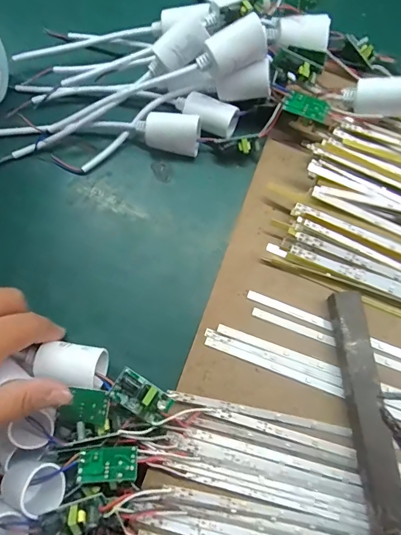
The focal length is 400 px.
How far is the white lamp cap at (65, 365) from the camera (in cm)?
26.9
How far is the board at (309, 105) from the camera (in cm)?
32.2
